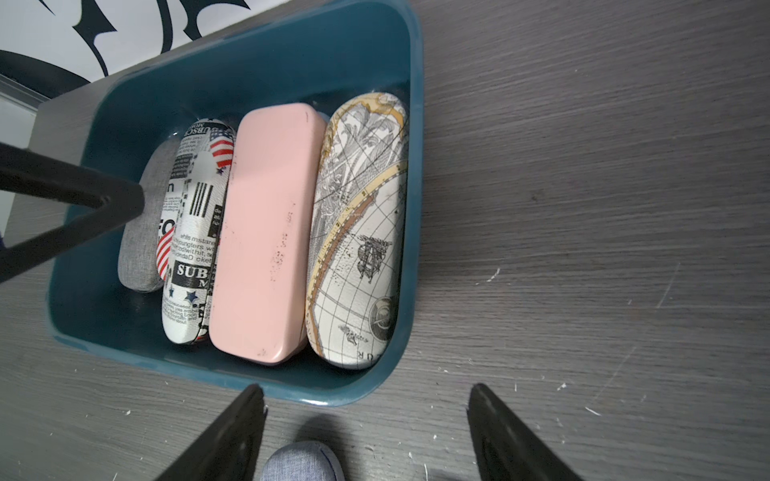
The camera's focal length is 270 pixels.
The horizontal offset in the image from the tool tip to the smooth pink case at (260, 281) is 7.2 cm to the left.
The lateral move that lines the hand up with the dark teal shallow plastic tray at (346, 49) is 2.2 cm to the left.
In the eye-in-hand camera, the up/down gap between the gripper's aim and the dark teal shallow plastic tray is 12.1 cm up.
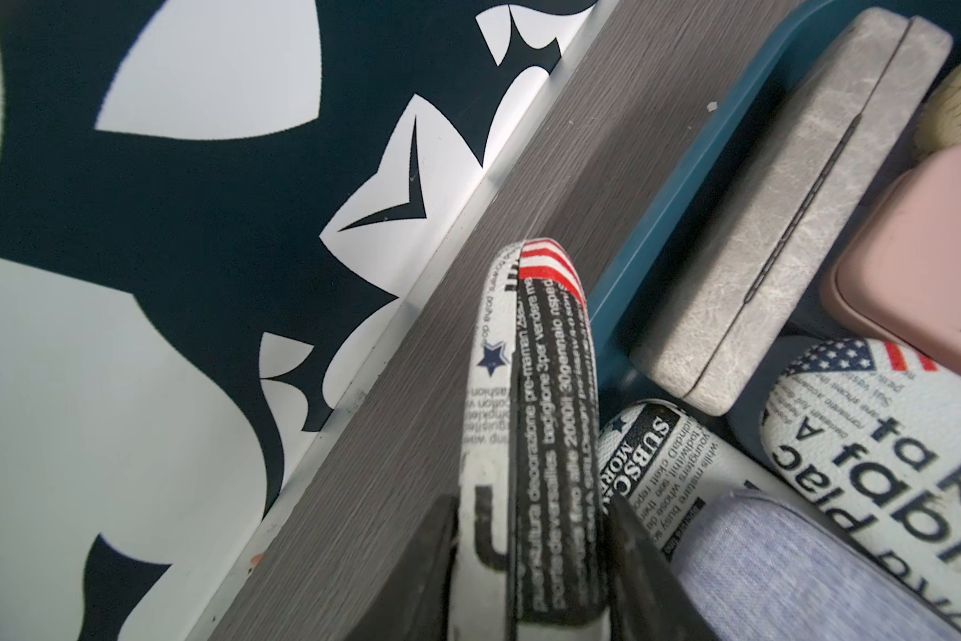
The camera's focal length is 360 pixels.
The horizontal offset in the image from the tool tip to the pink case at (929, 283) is 13.1 cm to the right.
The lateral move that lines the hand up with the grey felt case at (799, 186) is 10.0 cm to the right.
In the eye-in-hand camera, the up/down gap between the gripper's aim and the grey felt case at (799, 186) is 6.7 cm up.
